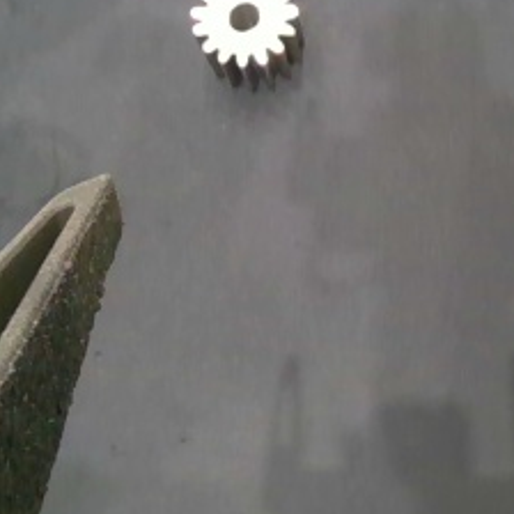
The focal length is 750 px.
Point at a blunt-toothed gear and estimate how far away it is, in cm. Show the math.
Pixel: (248, 28)
Endpoints: (196, 35), (298, 23)
Apparent size = √((298 − 196)² + (35 − 23)²) = 103 px
Actual size ≈ 4.9 cm
Distance = focal length × actual size ÷ apparent size = 750 × 4.9 ÷ 103 = 35.7 cm
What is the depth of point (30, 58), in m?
0.388
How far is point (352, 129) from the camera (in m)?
0.370
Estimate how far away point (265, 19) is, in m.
0.350
